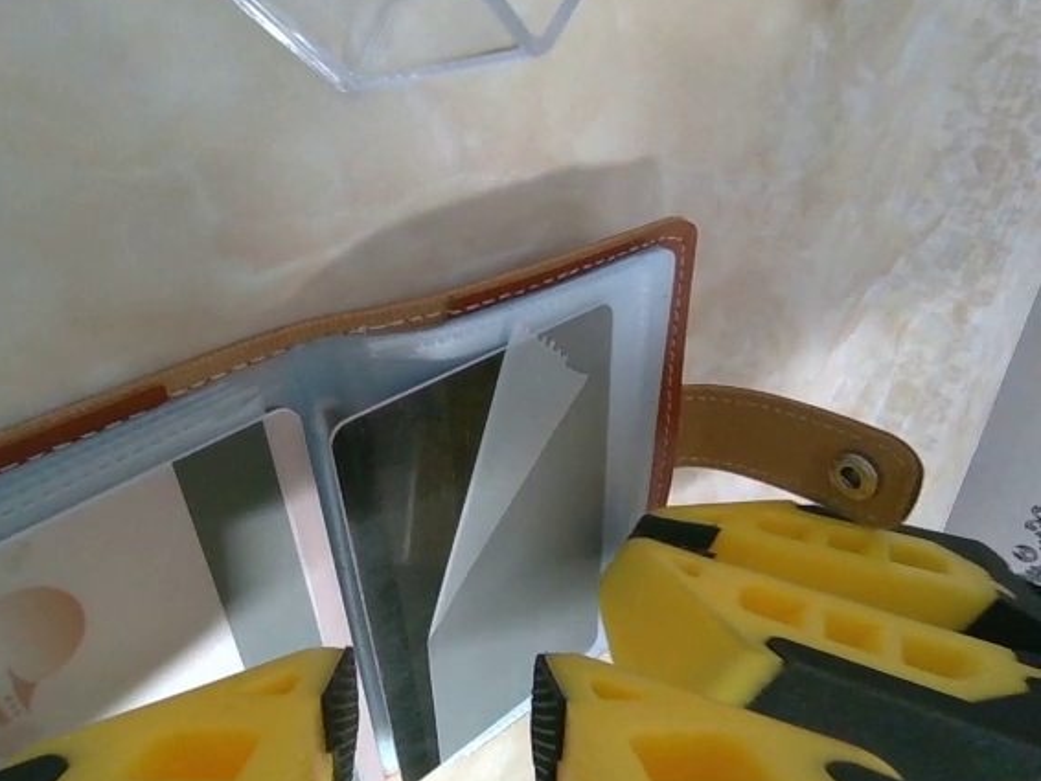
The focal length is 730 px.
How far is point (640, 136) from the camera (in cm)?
14.0
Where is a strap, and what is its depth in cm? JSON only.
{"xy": [823, 456], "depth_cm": 14.4}
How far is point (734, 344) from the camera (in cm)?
19.7
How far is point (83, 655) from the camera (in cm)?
9.1
